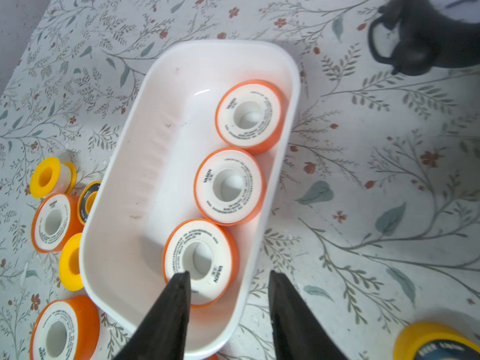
Question: From the camera's view, the alarm clock located at (462, 18) is not on which side of the yellow spool located at (69, 275): left or right?
A: left B: right
Answer: A

Question: To have a horizontal scan of the image reach the alarm clock located at (462, 18) only after the yellow spool located at (69, 275), should it begin at the right or left edge?
A: right B: left
Answer: B

